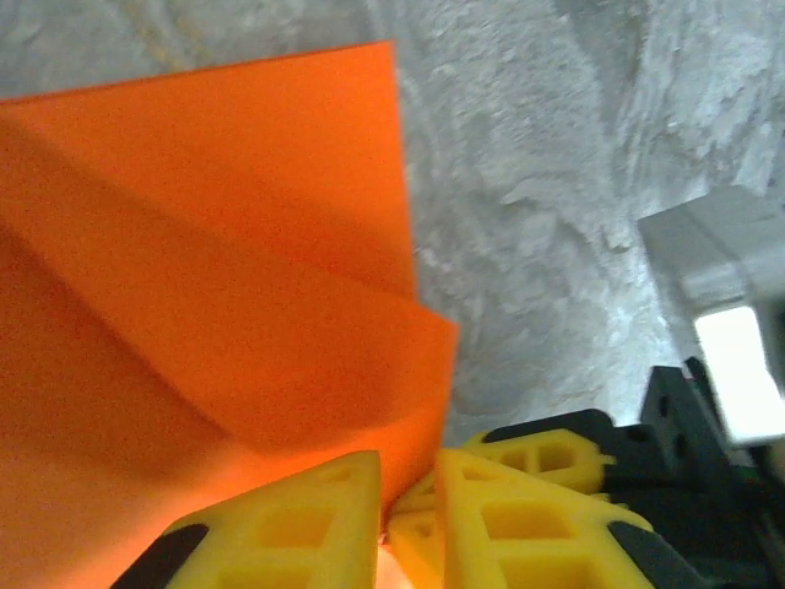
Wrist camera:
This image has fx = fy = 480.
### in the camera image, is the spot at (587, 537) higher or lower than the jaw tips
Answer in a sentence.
The spot at (587, 537) is lower in the camera image.

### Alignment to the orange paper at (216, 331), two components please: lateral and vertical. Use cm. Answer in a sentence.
Jog 3.4 centimeters to the left and 2.9 centimeters up.

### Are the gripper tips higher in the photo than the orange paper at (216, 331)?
No.

